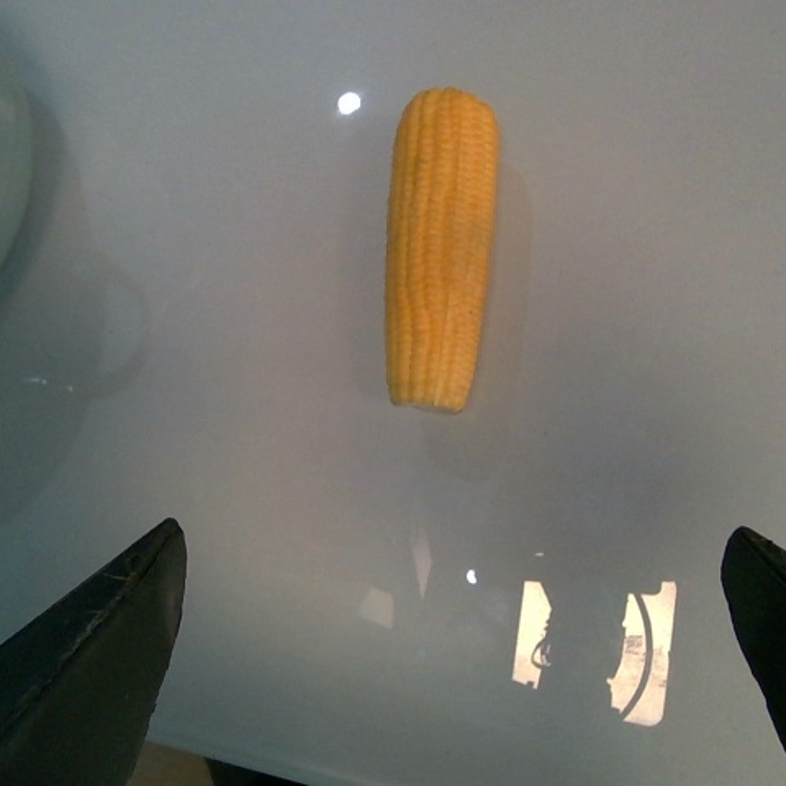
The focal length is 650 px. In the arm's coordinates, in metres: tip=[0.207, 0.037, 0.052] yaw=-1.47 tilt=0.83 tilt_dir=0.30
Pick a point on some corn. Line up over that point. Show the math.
Corn: at (444, 154)
Going straight down, the gripper lands at: (511, 576)
Gap right in the picture ≈ -0.019 m
Gap up in the picture ≈ 0.170 m
Picture right, in the arm's axes = (cos(yaw), sin(yaw)) = (cos(-1.47), sin(-1.47)) = (0.101, -0.995)
Picture up, in the arm's axes = (-sin(yaw), cos(yaw)) = (0.995, 0.101)
Move = gap right * picture right + gap up * picture up = -0.019 * (0.101, -0.995) + 0.170 * (0.995, 0.101) = (0.167, 0.036) m
Target = tip + move = (0.207, 0.037) + (0.167, 0.036) = (0.374, 0.073) m
Distance to move = sqrt(0.167^2 + 0.036^2) = 0.171 m
Lined up already (within 0.02 m)? 0.171 >= 0.02, so no
